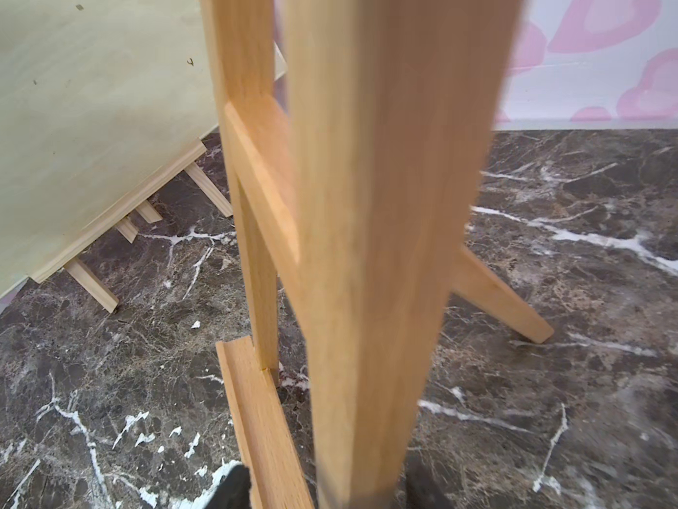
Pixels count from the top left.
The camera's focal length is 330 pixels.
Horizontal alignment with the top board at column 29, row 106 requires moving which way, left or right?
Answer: To grasp the top board at column 29, row 106, the jaws have to slide left.
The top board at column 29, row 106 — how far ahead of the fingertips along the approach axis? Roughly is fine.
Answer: Counting only the direction the gripper points, the top board at column 29, row 106 is ahead of the jaw tips by 0.28 m.
